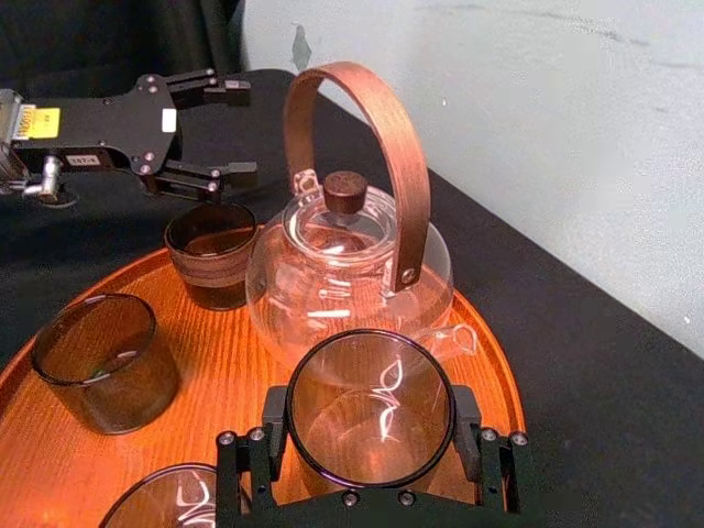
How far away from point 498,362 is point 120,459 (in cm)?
24.6

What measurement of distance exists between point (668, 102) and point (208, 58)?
2.936ft

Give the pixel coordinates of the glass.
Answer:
[370,398]

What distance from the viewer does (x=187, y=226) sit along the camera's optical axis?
34.5 centimetres

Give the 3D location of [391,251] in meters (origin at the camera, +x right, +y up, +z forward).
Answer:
(0.021, 0.011, 0.248)

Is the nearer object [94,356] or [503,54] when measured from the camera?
[94,356]

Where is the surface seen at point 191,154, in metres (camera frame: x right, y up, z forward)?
(-0.204, 0.146, 0.542)

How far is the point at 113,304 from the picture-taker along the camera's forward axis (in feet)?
0.909

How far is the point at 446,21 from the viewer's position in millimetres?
416

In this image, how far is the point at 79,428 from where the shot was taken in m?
0.271

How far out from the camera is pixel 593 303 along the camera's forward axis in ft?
1.149

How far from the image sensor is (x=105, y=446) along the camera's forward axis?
0.262 meters

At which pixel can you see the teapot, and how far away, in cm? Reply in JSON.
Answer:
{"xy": [347, 275], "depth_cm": 25.0}

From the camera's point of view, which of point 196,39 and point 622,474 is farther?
point 196,39

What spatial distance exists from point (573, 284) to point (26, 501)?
0.407 metres

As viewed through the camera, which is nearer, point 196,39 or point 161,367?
point 161,367

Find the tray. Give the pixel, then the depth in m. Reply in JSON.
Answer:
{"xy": [220, 373], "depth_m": 0.301}

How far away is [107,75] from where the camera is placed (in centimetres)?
84.4

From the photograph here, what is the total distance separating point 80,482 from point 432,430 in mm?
208

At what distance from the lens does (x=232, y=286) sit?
0.325 m
